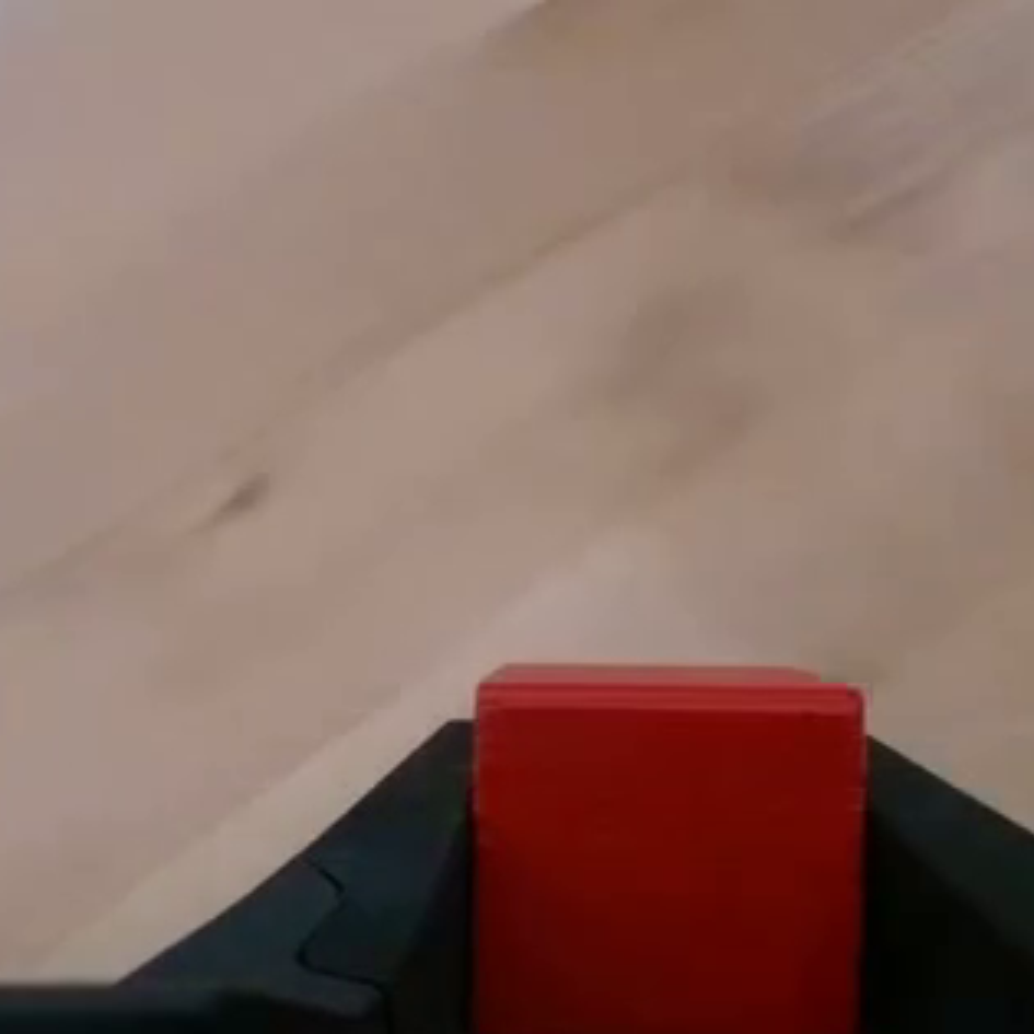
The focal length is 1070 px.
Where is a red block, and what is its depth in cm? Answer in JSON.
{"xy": [667, 776], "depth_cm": 8.1}
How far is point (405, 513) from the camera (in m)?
0.169
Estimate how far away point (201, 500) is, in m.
0.165
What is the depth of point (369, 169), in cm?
18.8
